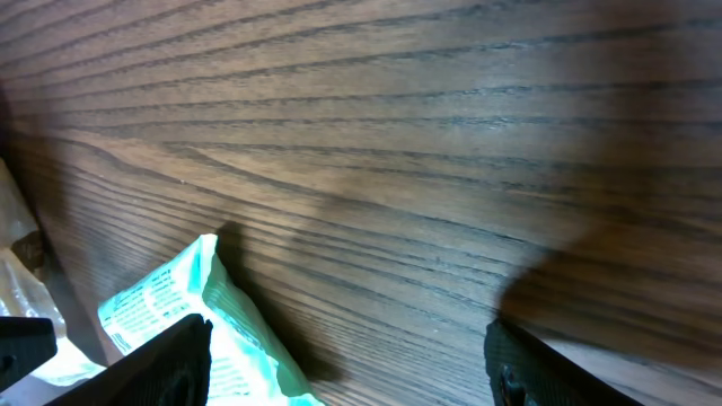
By how much should the gripper move forward to bring its tips level with the packet seen at x=256, y=376 in cm?

1.9 centimetres

wrist camera vertical offset from the gripper axis to the packet seen at x=256, y=376
[cm]

3.8 centimetres down

Would you need to slide right to line up with the packet seen at x=256, y=376? (Y/N)

N

